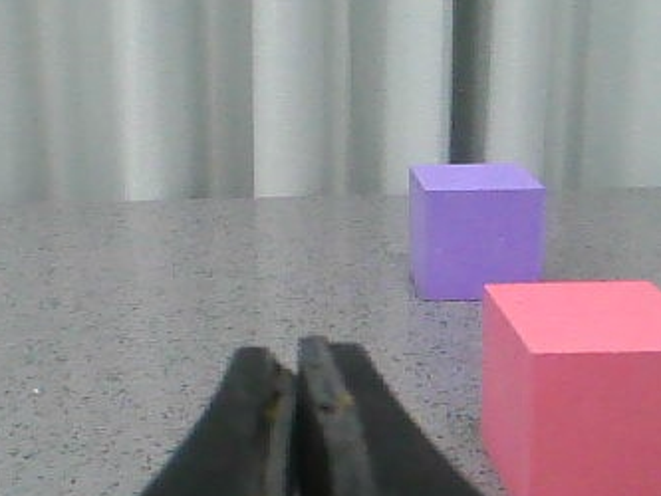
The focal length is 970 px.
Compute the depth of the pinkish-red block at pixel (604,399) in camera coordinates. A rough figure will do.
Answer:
I'd say 30 cm.
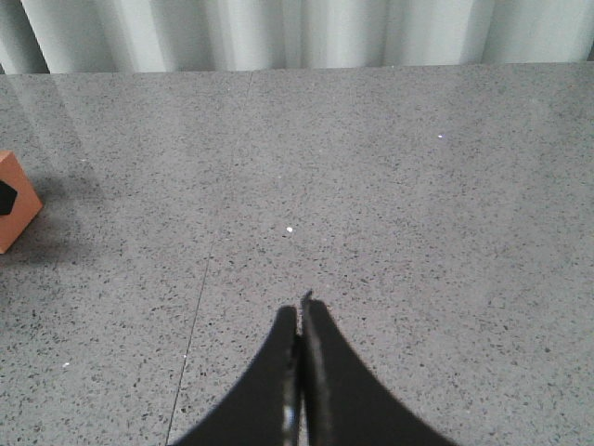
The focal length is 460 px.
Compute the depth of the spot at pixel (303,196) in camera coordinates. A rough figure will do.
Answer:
I'd say 42 cm.
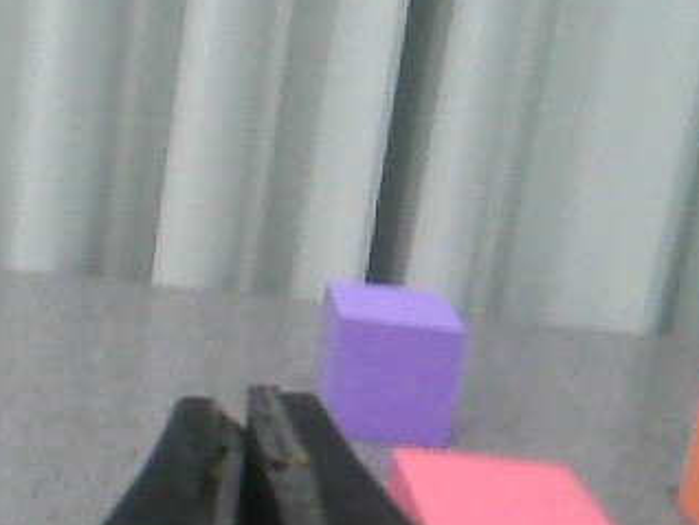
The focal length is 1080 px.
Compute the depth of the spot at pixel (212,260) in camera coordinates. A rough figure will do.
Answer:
I'd say 73 cm.
